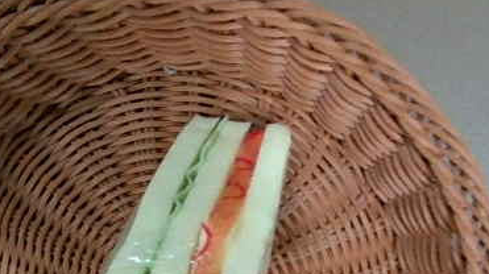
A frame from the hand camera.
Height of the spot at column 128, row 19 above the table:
0.04 m
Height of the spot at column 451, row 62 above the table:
0.00 m
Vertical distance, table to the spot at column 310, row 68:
0.04 m
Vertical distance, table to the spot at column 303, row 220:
0.02 m
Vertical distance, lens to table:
0.25 m
